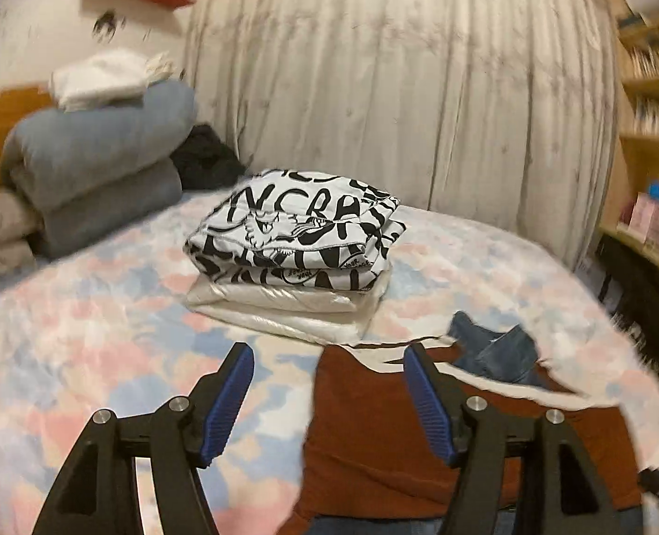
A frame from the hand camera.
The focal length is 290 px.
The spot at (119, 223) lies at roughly 28.9 in from the camera.
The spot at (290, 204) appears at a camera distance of 19.7 in.
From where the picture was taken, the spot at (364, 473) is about 8.7 in away.
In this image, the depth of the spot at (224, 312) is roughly 16.9 in.
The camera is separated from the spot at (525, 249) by 41.7 in.
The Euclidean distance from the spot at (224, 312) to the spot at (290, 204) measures 8.6 in.
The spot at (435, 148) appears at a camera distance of 56.5 in.
